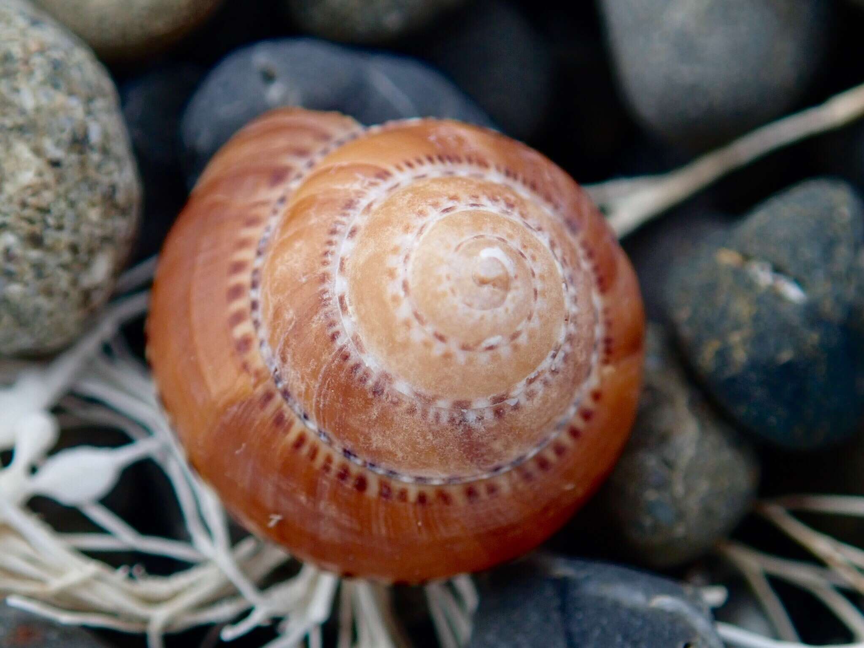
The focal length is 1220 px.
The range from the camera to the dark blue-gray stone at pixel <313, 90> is 84mm.
